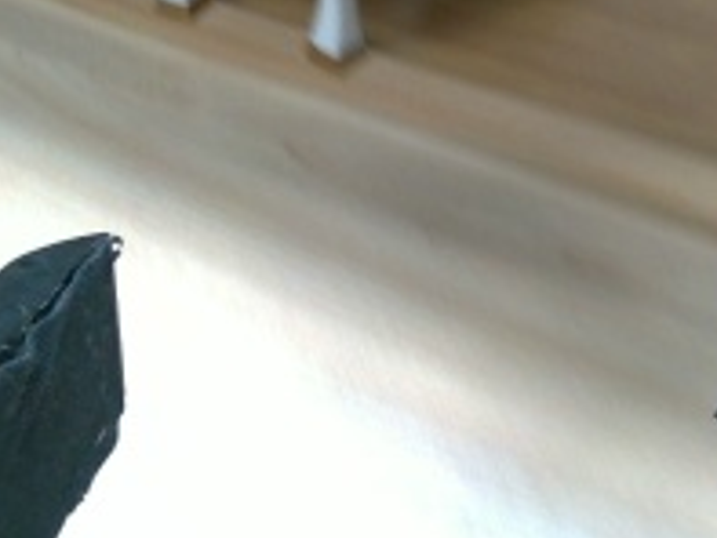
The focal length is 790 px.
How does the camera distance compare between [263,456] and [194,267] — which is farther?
[194,267]

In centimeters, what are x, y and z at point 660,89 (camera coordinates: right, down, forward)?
(9.9, -5.9, 25.6)

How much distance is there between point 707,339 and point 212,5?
19.9 centimetres

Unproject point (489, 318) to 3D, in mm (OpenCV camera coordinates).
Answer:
(34, 13, 209)

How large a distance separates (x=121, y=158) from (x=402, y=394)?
0.120 m

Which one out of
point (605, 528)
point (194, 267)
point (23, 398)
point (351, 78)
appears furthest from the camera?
point (351, 78)

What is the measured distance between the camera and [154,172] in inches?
9.63

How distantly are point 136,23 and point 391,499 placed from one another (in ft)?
0.653

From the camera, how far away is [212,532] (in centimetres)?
17.7

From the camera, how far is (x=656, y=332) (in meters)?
0.204

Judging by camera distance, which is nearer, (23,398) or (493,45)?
(23,398)

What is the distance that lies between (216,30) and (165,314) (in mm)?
113

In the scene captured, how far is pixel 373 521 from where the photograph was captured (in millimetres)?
177

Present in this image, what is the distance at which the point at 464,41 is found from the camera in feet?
0.892

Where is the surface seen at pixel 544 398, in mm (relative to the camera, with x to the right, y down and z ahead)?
(45, 31, 194)

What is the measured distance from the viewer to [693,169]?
232mm

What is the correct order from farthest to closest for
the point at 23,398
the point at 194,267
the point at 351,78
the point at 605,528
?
the point at 351,78
the point at 194,267
the point at 605,528
the point at 23,398

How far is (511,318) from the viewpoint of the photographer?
0.208 metres

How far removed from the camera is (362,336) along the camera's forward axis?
206 millimetres

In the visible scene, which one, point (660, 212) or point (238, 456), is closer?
point (238, 456)

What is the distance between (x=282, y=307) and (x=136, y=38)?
0.446 ft

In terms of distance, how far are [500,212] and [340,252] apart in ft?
0.159

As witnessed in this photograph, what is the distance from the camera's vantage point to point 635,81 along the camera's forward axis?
25.8 cm
